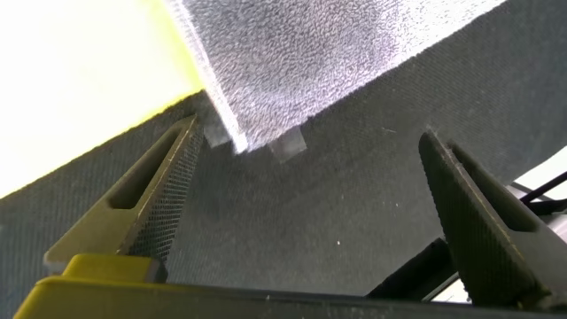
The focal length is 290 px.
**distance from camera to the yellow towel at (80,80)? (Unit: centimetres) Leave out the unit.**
9.7

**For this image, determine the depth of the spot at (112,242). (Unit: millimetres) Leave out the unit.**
66

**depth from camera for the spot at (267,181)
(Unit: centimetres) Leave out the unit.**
15.2

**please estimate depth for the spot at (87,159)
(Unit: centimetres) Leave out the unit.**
11.3

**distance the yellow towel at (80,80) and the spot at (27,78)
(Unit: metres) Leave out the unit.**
0.014

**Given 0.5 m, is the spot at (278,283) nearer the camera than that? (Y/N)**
Y

